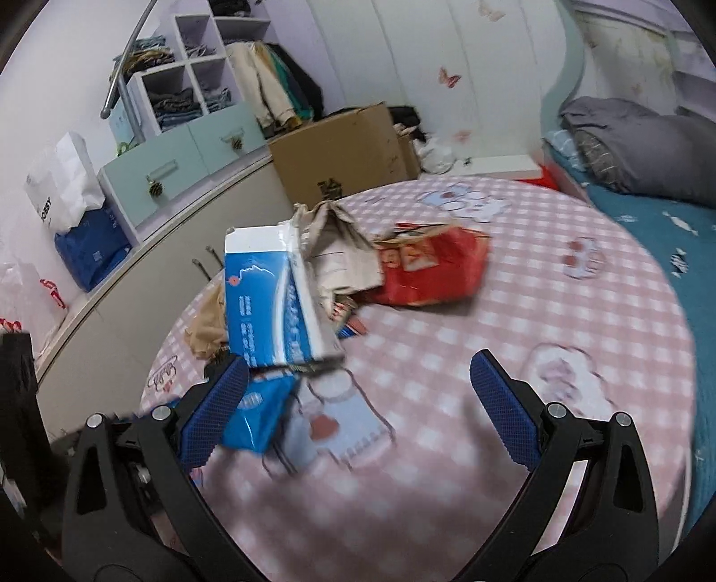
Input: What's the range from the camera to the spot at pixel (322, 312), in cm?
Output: 19.5 cm
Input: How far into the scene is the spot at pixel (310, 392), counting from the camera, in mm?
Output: 183 mm
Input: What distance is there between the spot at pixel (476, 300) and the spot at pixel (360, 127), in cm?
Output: 86.4 cm
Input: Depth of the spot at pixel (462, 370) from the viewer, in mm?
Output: 161 mm
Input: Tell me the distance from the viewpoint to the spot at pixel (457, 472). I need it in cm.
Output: 11.0 cm
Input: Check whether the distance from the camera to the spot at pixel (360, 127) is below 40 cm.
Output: no
